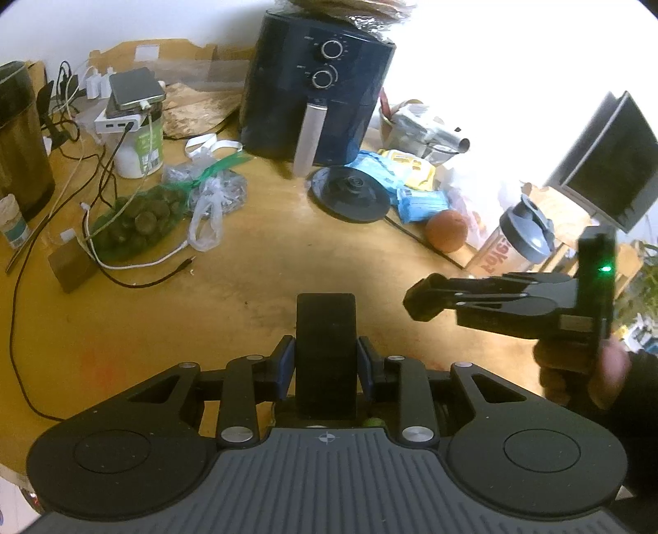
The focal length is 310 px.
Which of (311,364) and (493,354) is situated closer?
(311,364)

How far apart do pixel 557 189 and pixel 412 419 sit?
1.41m

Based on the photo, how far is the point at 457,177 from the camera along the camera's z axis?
583 millimetres

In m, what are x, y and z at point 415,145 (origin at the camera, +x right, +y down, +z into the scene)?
(0.197, -0.283, 0.612)

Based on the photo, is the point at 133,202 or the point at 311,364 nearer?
the point at 311,364

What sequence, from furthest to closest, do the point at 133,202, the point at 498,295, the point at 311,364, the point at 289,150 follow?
the point at 289,150 → the point at 133,202 → the point at 498,295 → the point at 311,364

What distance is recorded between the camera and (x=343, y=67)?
414 millimetres

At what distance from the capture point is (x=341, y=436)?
0.199ft

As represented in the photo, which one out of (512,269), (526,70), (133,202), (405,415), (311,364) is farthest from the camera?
(526,70)

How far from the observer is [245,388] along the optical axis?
81mm

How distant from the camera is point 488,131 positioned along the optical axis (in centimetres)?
87.8

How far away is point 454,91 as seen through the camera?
771 mm

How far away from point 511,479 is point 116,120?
499 mm

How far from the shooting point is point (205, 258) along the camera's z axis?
1.296 feet

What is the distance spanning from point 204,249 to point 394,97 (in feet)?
1.89

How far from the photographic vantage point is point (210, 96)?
1.995 feet

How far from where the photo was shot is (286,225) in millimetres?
472

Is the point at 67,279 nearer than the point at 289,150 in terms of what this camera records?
Yes

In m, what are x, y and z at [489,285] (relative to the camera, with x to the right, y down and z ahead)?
(0.163, 0.011, 0.275)

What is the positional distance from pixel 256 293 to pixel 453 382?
0.33m

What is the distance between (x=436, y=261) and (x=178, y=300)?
42.1cm

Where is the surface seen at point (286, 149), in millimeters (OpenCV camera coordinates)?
(-77, -236, 545)

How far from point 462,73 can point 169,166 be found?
84.9 centimetres
